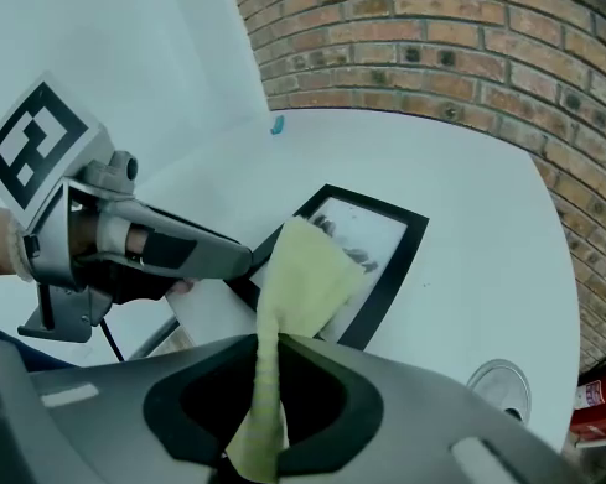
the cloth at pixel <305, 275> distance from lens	4.9in
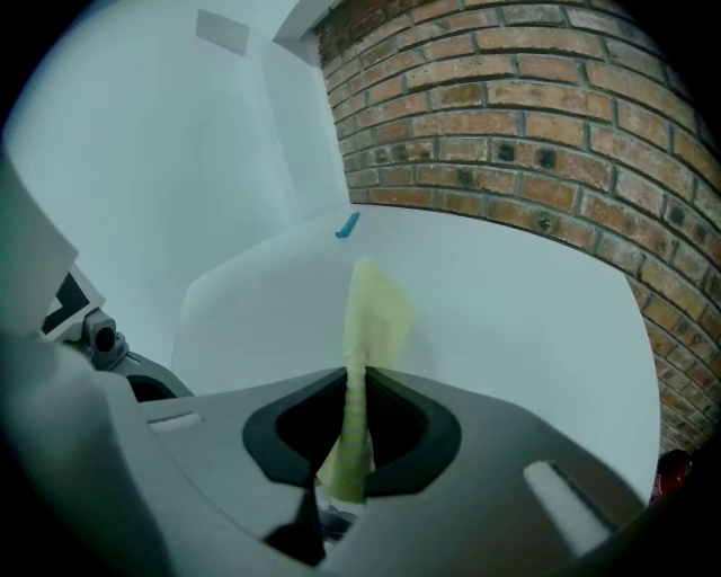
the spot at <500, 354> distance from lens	4.3in
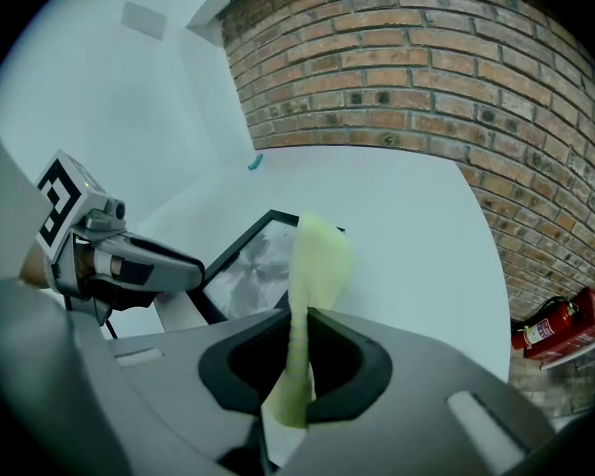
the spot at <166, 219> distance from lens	12.8in
